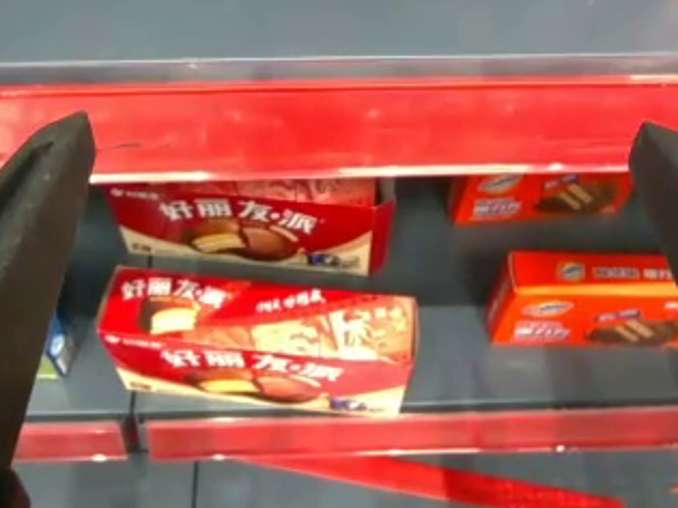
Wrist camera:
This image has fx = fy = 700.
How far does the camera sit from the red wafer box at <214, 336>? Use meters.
0.535 meters
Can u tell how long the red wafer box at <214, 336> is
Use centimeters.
24.6 centimeters
